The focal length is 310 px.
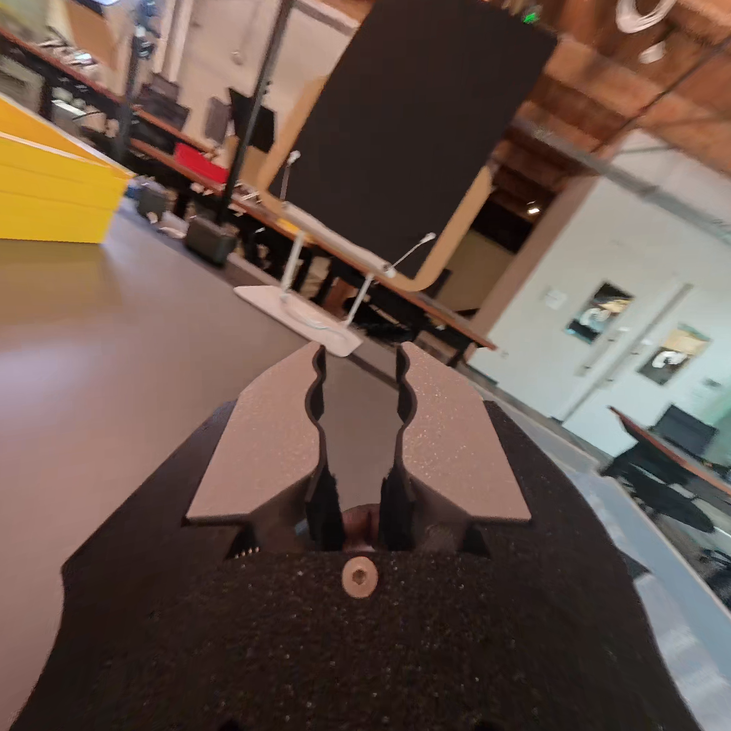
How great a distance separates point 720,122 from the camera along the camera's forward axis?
9.698ft

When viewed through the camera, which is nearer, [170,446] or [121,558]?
[121,558]

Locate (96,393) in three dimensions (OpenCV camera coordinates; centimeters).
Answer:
(-19.2, 2.0, 21.9)

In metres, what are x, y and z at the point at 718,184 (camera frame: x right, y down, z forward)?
(3.989, -2.052, 3.468)

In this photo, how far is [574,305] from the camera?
13.794 feet

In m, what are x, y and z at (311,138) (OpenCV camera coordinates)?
(-0.088, -0.367, 0.496)

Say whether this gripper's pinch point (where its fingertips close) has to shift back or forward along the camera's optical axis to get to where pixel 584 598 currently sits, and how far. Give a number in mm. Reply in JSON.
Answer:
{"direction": "back", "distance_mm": 93}

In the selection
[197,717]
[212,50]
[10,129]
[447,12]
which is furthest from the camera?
[212,50]

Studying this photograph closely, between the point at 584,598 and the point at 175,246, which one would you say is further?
the point at 175,246

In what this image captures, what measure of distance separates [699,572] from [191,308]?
12.995ft

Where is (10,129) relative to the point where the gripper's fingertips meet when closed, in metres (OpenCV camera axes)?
(-0.444, -0.288, 0.240)

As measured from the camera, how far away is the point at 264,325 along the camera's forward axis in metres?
0.467

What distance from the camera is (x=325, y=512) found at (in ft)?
0.750

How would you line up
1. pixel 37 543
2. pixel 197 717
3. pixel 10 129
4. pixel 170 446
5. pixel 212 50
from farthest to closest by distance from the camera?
1. pixel 212 50
2. pixel 10 129
3. pixel 170 446
4. pixel 37 543
5. pixel 197 717

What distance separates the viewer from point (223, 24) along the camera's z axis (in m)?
4.234

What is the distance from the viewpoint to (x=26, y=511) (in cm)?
14.5

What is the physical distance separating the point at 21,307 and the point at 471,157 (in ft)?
1.896

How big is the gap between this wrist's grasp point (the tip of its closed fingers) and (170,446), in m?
0.164

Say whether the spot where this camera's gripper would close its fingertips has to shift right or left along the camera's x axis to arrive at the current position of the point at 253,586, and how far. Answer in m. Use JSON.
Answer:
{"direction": "left", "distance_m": 0.016}

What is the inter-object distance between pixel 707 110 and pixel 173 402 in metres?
5.030

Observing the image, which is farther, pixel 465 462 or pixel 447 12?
pixel 447 12

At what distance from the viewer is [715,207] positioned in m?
3.523

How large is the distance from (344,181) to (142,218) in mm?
416

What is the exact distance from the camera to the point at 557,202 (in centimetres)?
490.8

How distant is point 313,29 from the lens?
3.997 meters

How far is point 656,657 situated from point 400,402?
0.077 m

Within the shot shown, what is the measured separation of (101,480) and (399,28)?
0.704 m
